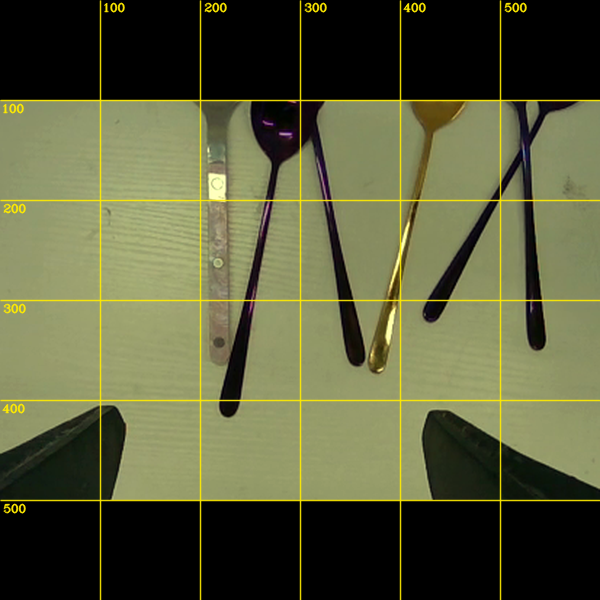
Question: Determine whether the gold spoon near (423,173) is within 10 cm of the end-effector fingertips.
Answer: No.

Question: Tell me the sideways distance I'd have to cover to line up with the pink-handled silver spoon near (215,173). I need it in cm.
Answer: left 4.1

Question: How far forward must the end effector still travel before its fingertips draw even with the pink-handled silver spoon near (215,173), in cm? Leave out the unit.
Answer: 21.2

